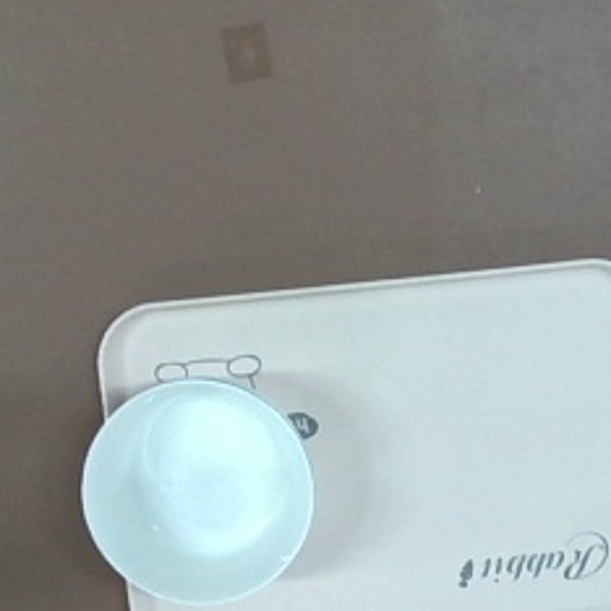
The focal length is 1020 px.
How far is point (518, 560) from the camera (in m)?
0.578
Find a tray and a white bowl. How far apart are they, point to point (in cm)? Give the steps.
Tray: at (471, 408), depth ≈ 56.6 cm
White bowl: at (199, 473), depth ≈ 56.1 cm
Gap across the image ≈ 15.5 cm
Depth gap = 56.6 − 56.1 = 0.5 cm
Straight-line distance = √(gap across the image² + depth gap²) = √(15.5² + 0.5²) = 15.5 cm
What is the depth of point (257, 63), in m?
0.545
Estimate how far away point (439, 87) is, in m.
0.544
